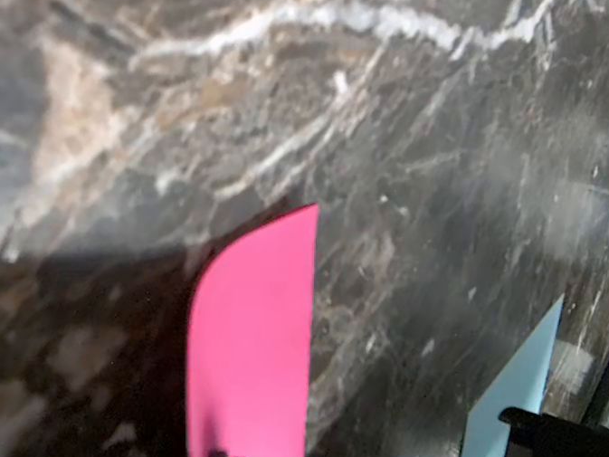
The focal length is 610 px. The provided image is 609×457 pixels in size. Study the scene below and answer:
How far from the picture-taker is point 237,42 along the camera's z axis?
3.19 inches

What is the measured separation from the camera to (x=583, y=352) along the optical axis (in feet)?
1.413

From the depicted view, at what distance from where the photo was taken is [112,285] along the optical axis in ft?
0.248

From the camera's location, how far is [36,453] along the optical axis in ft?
0.242

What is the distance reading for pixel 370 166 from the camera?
0.123 m

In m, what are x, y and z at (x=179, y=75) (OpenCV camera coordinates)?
(-0.016, -0.018, 0.074)

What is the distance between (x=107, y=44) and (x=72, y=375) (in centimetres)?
3.8

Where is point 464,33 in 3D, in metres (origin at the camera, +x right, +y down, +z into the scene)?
(0.036, -0.043, 0.144)

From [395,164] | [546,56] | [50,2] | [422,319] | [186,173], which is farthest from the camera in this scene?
[546,56]

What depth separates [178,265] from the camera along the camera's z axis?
85 millimetres

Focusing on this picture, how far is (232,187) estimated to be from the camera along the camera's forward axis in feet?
0.294

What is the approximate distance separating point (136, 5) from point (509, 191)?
0.164 m

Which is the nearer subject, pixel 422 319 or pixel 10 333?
pixel 10 333

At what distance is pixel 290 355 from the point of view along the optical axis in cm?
11.4

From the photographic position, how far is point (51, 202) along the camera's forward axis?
6.4cm

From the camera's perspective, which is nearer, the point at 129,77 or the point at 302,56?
the point at 129,77

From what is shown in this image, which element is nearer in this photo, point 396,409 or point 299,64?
point 299,64

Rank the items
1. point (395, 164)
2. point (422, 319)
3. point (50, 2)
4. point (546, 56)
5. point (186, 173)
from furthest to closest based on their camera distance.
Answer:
point (546, 56), point (422, 319), point (395, 164), point (186, 173), point (50, 2)

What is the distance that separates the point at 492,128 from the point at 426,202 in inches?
1.56

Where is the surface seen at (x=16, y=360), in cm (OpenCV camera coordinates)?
(-3.3, 1.4, 6.7)

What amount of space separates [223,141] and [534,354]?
0.257m

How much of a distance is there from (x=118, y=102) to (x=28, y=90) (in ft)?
0.039
